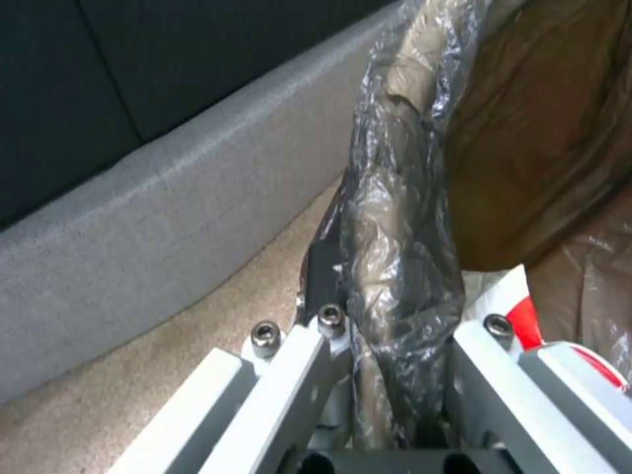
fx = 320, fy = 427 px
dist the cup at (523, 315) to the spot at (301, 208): 0.33 m.
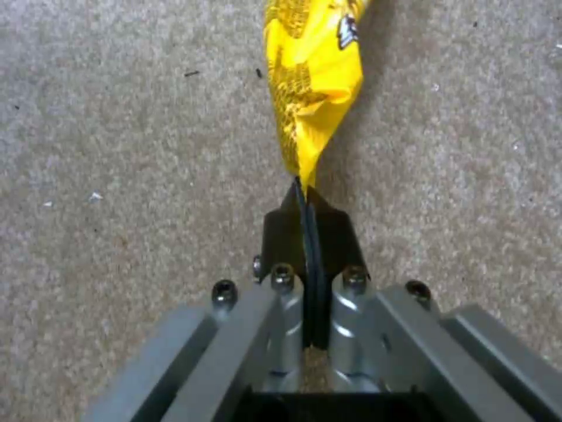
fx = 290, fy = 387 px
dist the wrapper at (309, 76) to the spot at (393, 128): 0.06 m.
